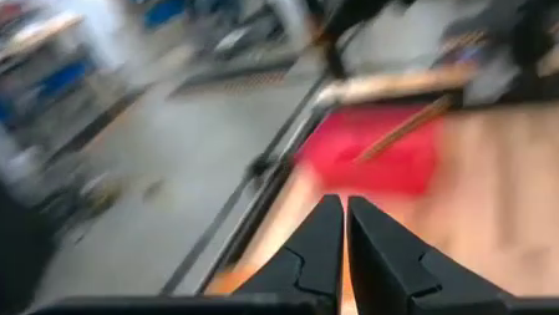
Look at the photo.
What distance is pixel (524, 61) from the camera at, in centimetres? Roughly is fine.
56 cm
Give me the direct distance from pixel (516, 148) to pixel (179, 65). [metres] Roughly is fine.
4.73 m
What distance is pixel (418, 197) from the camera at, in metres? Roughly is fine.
0.51 m
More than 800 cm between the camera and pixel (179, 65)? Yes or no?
No
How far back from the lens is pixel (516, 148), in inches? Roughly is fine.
20 in
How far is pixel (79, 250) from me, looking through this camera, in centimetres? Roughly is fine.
247 cm
